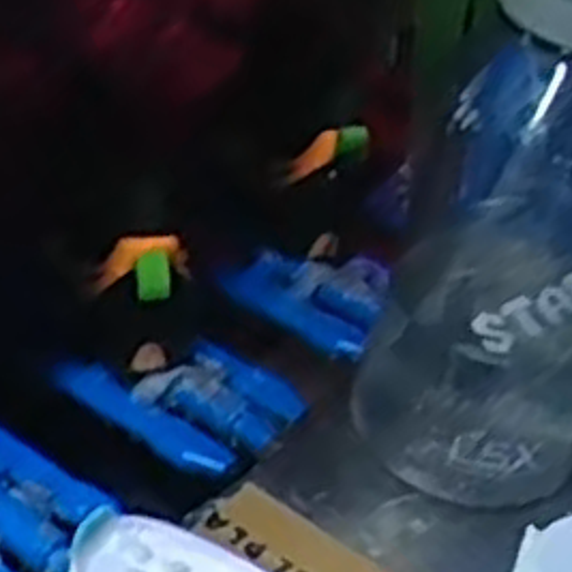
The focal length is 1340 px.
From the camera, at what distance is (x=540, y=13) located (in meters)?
0.551

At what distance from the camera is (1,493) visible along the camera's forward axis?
66.6 centimetres

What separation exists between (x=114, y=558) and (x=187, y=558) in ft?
0.107

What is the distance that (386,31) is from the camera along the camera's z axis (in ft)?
2.732

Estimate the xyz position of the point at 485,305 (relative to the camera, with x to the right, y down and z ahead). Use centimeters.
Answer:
(9.2, 1.0, 63.1)

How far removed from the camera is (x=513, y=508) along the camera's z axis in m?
0.676

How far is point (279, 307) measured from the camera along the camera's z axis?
865 mm

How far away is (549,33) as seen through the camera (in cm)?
55.8

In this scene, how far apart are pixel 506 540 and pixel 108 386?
0.244m

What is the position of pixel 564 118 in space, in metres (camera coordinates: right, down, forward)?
(0.112, -0.067, 0.561)

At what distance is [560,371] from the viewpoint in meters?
0.661

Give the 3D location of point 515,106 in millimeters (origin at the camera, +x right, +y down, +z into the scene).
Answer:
(93, -72, 563)

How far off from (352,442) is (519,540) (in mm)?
97

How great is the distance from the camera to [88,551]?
0.534 m

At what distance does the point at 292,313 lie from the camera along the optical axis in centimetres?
86.2

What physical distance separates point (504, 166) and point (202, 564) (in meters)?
0.212

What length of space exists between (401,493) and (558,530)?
7.8cm

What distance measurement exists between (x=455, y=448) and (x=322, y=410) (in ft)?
0.448
